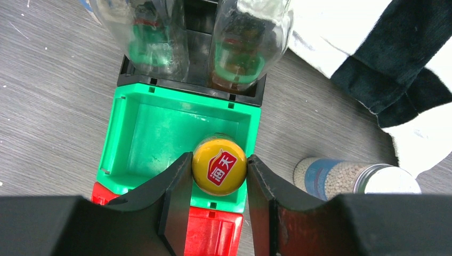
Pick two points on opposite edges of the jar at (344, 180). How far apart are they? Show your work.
Actual size ≈ 14.8 cm
Endpoints: (294, 176), (418, 187)
Size in pixels = √((418 − 294)² + (187 − 176)²) = 124 px
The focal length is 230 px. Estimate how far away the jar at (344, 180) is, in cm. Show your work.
Depth = focal length × actual size ÷ size in pixels = 230 × 14.8 ÷ 124 = 27.5 cm
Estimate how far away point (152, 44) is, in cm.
17.9
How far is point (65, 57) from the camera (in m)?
0.32
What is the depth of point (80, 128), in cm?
31.4
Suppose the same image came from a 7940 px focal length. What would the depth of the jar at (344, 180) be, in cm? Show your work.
Depth = focal length × actual size ÷ size in pixels = 7940 × 14.8 ÷ 124 = 947.7 cm
